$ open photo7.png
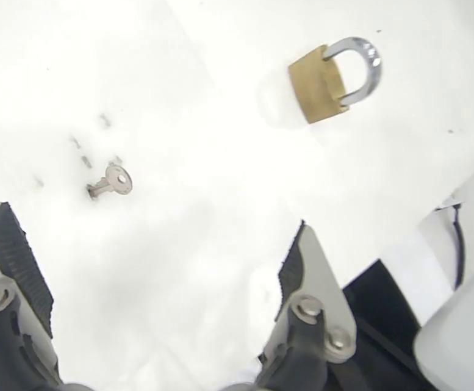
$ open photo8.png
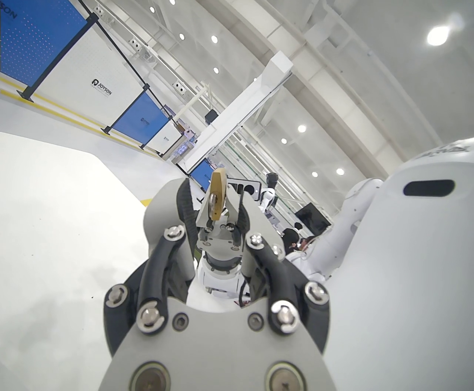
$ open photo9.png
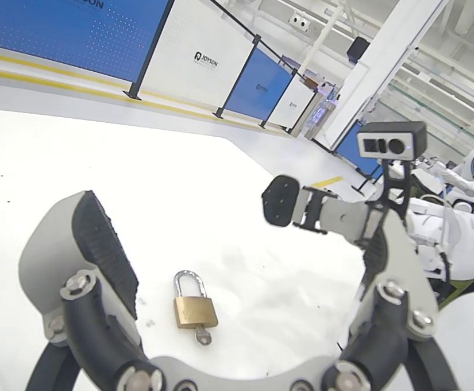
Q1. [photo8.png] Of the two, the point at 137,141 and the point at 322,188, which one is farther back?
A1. the point at 322,188

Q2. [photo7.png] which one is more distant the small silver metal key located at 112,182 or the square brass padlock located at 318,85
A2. the square brass padlock

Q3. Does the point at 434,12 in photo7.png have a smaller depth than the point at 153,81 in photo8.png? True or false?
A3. true

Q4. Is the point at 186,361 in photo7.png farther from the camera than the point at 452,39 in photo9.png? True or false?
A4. false

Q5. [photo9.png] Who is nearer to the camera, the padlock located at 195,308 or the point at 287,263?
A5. the padlock located at 195,308

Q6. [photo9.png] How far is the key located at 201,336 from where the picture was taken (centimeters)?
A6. approximately 29.0 cm

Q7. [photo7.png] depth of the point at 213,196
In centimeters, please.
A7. approximately 21.0 cm

